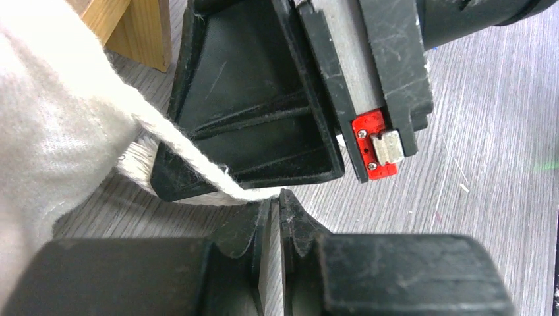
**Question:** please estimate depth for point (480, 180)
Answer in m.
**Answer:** Roughly 0.211 m.

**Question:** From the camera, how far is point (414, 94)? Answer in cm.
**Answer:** Roughly 6.2 cm.

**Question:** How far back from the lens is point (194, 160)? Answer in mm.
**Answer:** Roughly 95 mm.

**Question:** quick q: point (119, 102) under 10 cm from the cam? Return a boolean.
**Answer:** True

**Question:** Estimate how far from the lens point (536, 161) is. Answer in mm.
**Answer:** Roughly 237 mm.

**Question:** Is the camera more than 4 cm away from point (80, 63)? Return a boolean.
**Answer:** True

